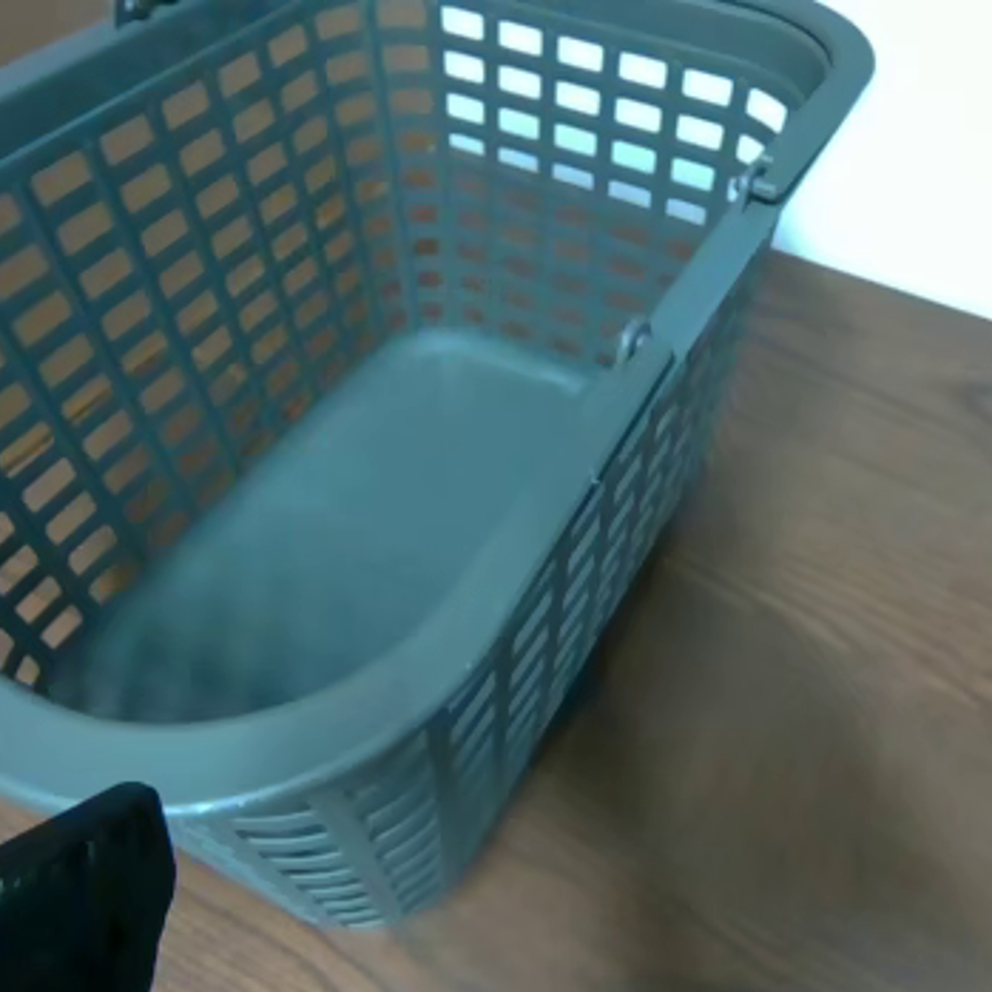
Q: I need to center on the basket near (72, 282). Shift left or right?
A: Pretty sure it's left.
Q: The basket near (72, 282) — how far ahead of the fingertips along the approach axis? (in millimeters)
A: 340 millimeters in the pointing direction.
